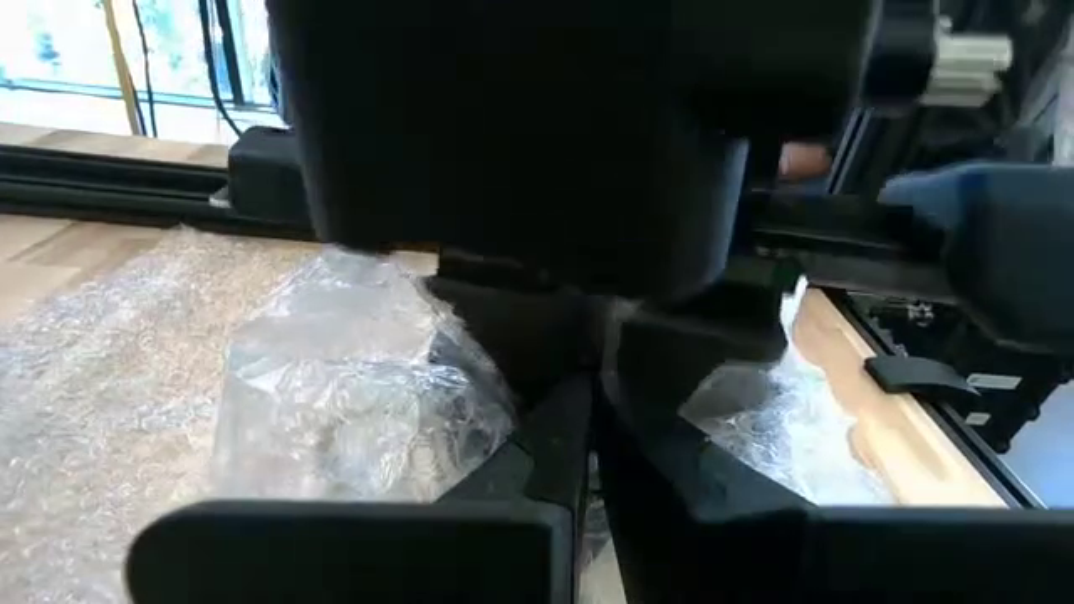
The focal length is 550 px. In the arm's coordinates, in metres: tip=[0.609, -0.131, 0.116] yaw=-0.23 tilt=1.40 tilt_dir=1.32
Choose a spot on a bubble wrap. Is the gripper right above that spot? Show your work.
Bubble wrap: at (363, 421)
Where the gripper would land: below the image
Gap right in the image ~ -0.051 m
Gap up in the image ~ 0.013 m
Image right, in the arm's axes = (cos(yaw), sin(yaw)) = (cos(-0.23), sin(-0.23)) = (0.974, -0.228)
Image up, in the arm's axes = (-sin(yaw), cos(yaw)) = (0.228, 0.974)
Move = gap right * image right + gap up * image up = -0.051 * (0.974, -0.228) + 0.013 * (0.228, 0.974) = (-0.047, 0.024) m
Goal = tip + move = (0.609, -0.131) + (-0.047, 0.024) = (0.562, -0.107) m
Distance to move = sqrt((-0.047)**2 + 0.024**2) = 0.053 m
Lined up (within 0.02 m)? 0.053 >= 0.02, so no
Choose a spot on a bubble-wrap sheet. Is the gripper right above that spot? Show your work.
Bubble-wrap sheet: at (113, 349)
Where the gripper would land: below the image
Gap right in the image ~ -0.214 m
Gap up in the image ~ 0.134 m
Image right, in the arm's axes = (cos(yaw), sin(yaw)) = (cos(-0.23), sin(-0.23)) = (0.974, -0.228)
Image up, in the arm's axes = (-sin(yaw), cos(yaw)) = (0.228, 0.974)
Move = gap right * image right + gap up * image up = -0.214 * (0.974, -0.228) + 0.134 * (0.228, 0.974) = (-0.178, 0.179) m
Goal = tip + move = (0.609, -0.131) + (-0.178, 0.179) = (0.431, 0.048) m
Distance to move = sqrt((-0.178)**2 + 0.179**2) = 0.252 m
Lined up (within 0.02 m)? 0.252 >= 0.02, so no
